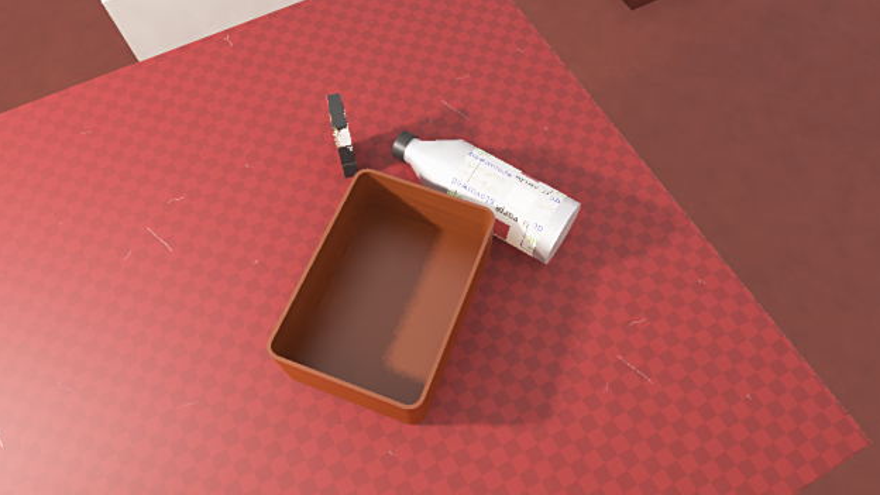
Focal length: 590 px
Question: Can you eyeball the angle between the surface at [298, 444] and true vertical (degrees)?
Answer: 90°

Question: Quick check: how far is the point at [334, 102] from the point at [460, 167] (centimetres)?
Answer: 13.7 cm

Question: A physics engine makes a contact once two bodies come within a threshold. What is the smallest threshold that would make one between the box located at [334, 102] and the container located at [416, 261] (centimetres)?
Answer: 4.1 cm

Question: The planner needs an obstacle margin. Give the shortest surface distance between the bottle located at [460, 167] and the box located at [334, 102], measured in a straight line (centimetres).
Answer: 3.9 cm

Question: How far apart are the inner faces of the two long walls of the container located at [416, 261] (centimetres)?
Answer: 13.3 cm

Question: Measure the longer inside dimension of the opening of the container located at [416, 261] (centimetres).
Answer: 19.3 cm

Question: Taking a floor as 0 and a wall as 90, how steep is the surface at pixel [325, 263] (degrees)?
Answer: 90°

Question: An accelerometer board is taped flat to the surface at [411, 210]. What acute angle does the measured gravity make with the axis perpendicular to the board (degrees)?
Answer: 89°

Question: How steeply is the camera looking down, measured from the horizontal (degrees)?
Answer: 63°

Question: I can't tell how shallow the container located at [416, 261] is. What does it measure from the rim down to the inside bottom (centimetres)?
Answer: 6.5 cm

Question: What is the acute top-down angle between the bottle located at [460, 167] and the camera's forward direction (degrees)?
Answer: 56°

